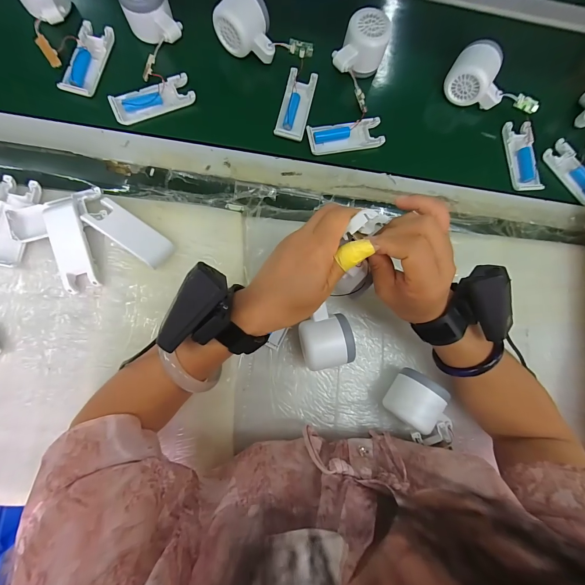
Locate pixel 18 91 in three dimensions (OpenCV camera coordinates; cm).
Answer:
(-46.6, -34.1, 49.6)

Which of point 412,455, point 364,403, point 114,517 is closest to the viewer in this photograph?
point 114,517

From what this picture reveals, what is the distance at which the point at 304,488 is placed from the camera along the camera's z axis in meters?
0.252

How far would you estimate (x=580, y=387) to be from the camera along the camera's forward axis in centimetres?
38.6

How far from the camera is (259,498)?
21.9 centimetres

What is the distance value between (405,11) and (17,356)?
0.764m

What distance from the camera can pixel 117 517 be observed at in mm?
182

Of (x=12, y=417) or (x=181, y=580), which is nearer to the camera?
(x=181, y=580)

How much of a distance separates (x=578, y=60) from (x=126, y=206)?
771 millimetres

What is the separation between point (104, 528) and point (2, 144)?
43.5 cm

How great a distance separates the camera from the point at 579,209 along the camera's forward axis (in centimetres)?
42.4

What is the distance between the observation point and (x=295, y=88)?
1.328 feet

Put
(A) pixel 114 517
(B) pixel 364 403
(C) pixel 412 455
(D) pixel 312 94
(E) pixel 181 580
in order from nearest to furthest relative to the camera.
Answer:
(E) pixel 181 580 < (A) pixel 114 517 < (C) pixel 412 455 < (B) pixel 364 403 < (D) pixel 312 94

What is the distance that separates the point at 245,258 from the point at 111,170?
0.206m

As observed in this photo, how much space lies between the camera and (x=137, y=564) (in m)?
0.165

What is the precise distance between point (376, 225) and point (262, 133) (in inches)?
10.33

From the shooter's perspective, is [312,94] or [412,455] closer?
[412,455]

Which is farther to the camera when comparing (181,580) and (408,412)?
(408,412)

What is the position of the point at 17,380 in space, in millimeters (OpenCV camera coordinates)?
(-313, 100, 331)

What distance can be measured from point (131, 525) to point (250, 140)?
43.5cm

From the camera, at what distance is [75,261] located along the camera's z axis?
0.338 metres

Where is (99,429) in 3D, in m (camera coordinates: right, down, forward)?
(-0.152, 0.107, 0.229)

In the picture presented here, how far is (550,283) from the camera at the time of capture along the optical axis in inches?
15.67
